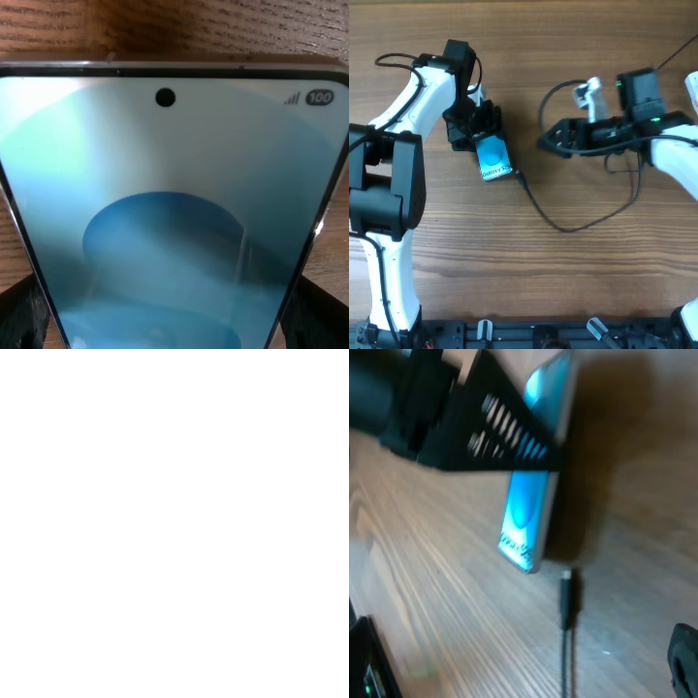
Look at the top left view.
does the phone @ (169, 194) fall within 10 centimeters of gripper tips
yes
